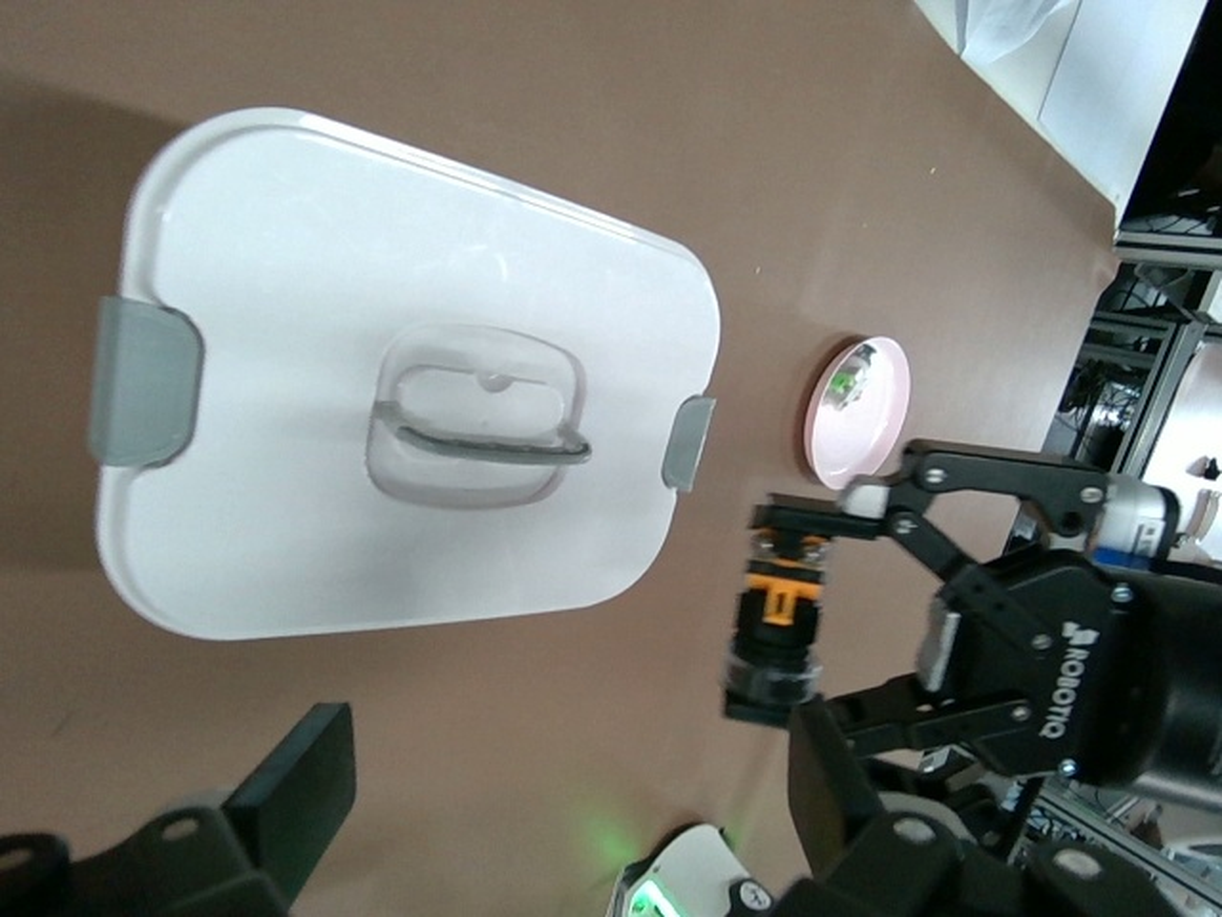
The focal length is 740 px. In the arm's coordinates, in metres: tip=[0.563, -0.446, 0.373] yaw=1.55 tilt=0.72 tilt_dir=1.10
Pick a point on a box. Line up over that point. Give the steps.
Box: at (287, 516)
Where the gripper would land: (278, 465)
Gap right in the picture: about 0.001 m
Gap up in the picture: about -0.026 m
Picture right, in the arm's axes = (cos(yaw), sin(yaw)) = (cos(1.55), sin(1.55)) = (0.021, 1.000)
Picture up, in the arm's axes = (-sin(yaw), cos(yaw)) = (-1.000, 0.021)
Move = gap right * picture right + gap up * picture up = 0.001 * (0.021, 1.000) + (-0.026) * (-1.000, 0.021) = (0.026, 0.000) m
Goal = tip + move = (0.563, -0.446) + (0.026, 0.000) = (0.589, -0.446) m
Length of the move = sqrt(0.026^2 + 0.000^2) = 0.026 m
Lined up already (within 0.02 m)? 0.026 >= 0.02, so no
